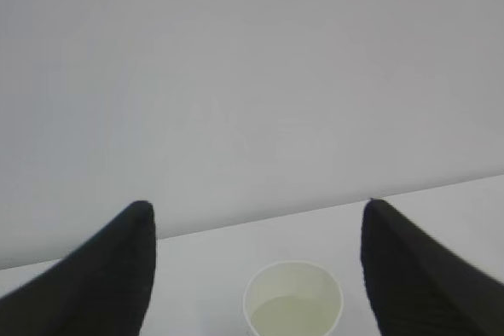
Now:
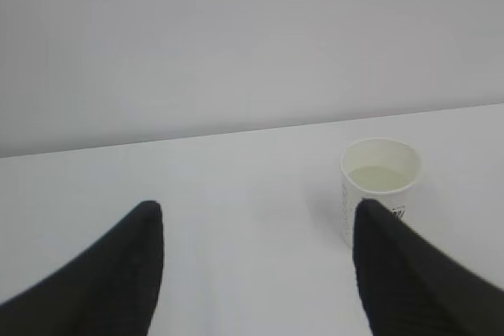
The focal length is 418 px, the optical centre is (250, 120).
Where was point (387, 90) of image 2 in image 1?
[291, 181]
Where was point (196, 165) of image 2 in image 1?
hidden
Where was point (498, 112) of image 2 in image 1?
[404, 199]
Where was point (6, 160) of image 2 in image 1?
out of view
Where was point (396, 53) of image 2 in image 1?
[297, 141]
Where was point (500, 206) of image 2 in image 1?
hidden
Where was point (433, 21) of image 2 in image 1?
[330, 108]
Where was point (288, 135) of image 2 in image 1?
[181, 246]
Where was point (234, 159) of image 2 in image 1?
hidden
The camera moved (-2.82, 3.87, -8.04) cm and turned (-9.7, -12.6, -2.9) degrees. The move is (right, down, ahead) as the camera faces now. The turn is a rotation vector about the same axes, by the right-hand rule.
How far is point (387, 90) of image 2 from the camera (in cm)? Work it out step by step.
Same point in image 1: (291, 181)
Lens distortion: small
Corrected for the turn = (291, 181) rotated by (9.7, 12.6, 2.9) degrees = (385, 115)
Shift in y = 115 - 90 = 25 px
Pixels from centre = 115 - 120 = -5 px
Depth = (focal length * move down - pixels from centre * move ahead) / shift = (418 * 3.87 - (-5) * (-8.04)) / 25 = (1617.66 - 40.2) / 25 = 1577.46 / 25 = 63.1 cm
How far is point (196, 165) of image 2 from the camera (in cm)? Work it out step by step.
Same point in image 1: hidden, so can't triangulate
Depth: about 54.9 cm
